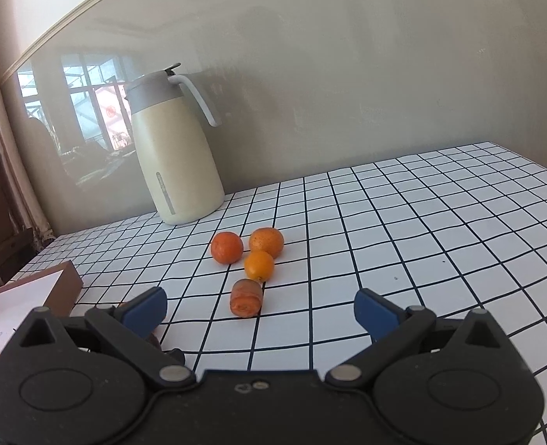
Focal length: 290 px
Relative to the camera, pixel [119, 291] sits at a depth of 34.3 cm.
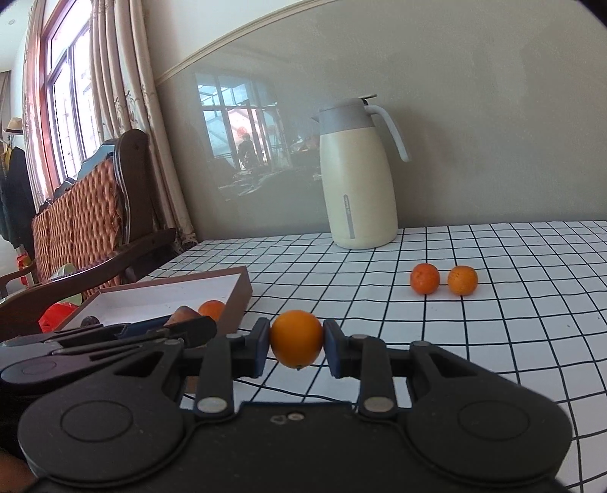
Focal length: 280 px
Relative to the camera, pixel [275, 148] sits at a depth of 64.2 cm.
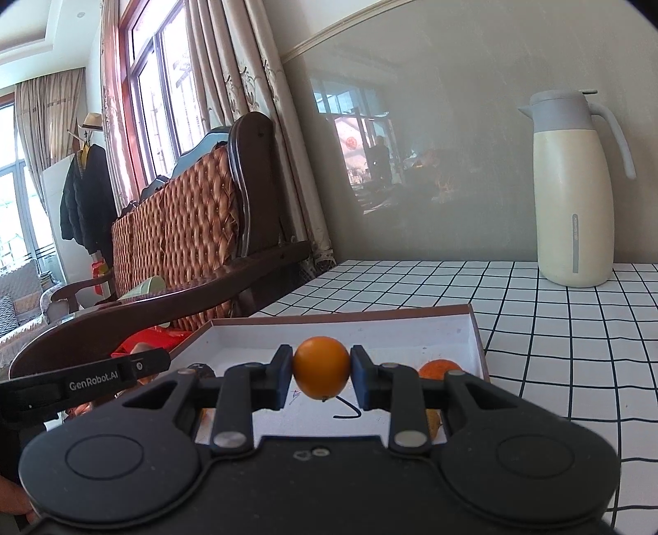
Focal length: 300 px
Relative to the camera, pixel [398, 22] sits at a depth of 43.8 cm.
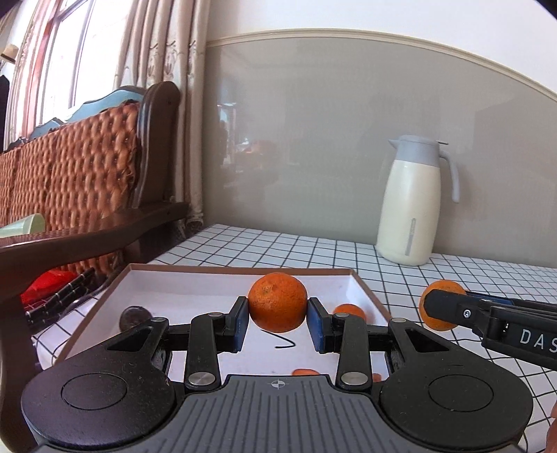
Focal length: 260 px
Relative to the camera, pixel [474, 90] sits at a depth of 44.9 cm.
